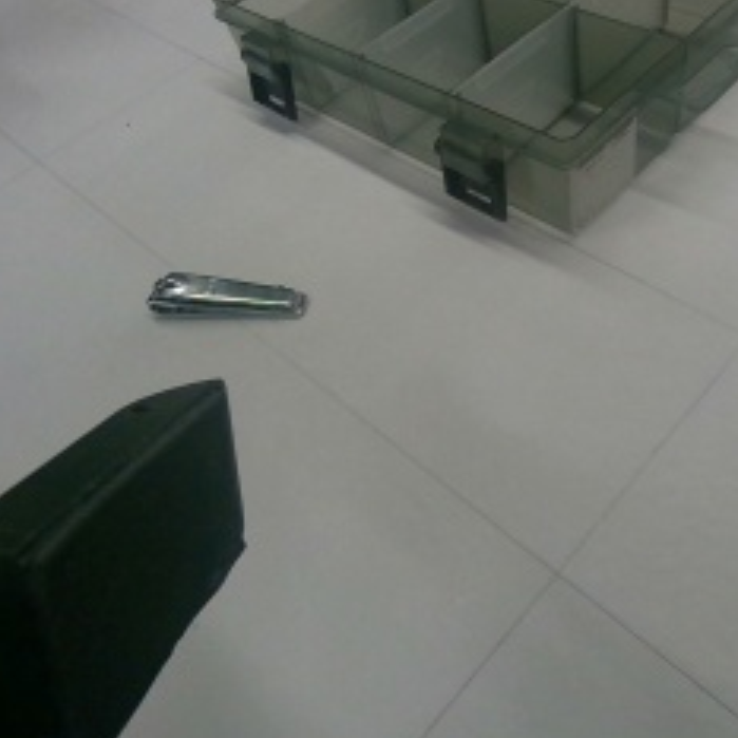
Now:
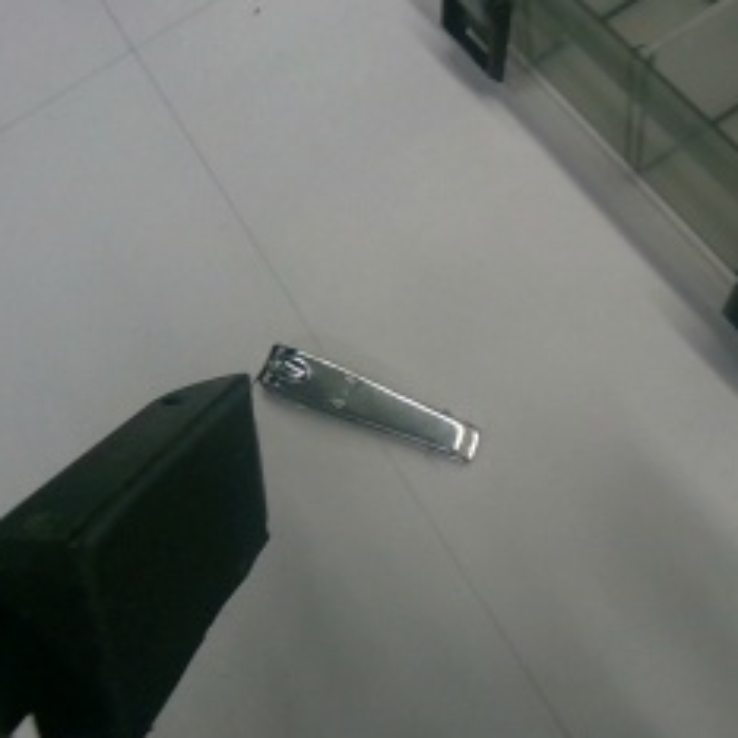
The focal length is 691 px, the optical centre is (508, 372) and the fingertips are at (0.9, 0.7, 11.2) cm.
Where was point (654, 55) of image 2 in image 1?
[365, 54]
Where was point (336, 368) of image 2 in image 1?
[200, 277]
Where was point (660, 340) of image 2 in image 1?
[415, 224]
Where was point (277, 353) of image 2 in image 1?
[159, 282]
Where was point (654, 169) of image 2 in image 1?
[400, 141]
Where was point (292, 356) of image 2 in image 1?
[170, 279]
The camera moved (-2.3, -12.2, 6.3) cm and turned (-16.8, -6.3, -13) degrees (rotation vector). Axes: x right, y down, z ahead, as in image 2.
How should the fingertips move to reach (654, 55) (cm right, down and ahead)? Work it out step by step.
Match in image 1: (365, 54)
Lens distortion: small
Corrected for the turn = (365, 54) rotated by (16.8, 6.3, 13) degrees = (536, -254)
Shift in y = -254 - 55 = -309 px
Pixels from centre = -254 - 372 = -626 px
Depth = (focal length · move down - pixels from centre · move ahead) / shift = (691 · (-12.2) - (-626) · 6.3) / (-309) = (-8430.2 - (-3943.8)) / (-309) = -4486.4 / (-309) = 14.5 cm
Right of the camera = (x - centre x) · depth / focal length = (654 - 508) · 14.5 / 691 = 3.1 cm
Down from the camera = (y - centre y) · depth / focal length = (55 - 372) · 14.5 / 691 = -6.7 cm
From the fingertips = (right, down, depth) - fingertips = (3.1, -6.7, 14.5) - (0.9, 0.7, 11.2) = (2.2, -7.4, 3.3) cm
Between the fingers? no
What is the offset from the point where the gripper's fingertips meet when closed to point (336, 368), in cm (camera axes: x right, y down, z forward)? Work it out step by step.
Match in image 1: (200, 277)
Lens distortion: small
Corrected for the turn = (200, 277) rotated by (16.8, 6.3, 13) degrees = (315, 0)
Shift in y = 0 - 368 = -368 px
Pixels from centre = 0 - 372 = -372 px
Depth = (focal length · move down - pixels from centre · move ahead) / shift = (691 · (-12.2) - (-372) · 6.3) / (-368) = (-8430.2 - (-2343.6)) / (-368) = -6086.6 / (-368) = 16.5 cm
Right of the camera = (x - centre x) · depth / focal length = (336 - 508) · 16.5 / 691 = -4.1 cm
Down from the camera = (y - centre y) · depth / focal length = (368 - 372) · 16.5 / 691 = -0.1 cm
From the fingertips = (right, down, depth) - fingertips = (-4.1, -0.1, 16.5) - (0.9, 0.7, 11.2) = (-5.0, -0.8, 5.3) cm
Between the fingers? no
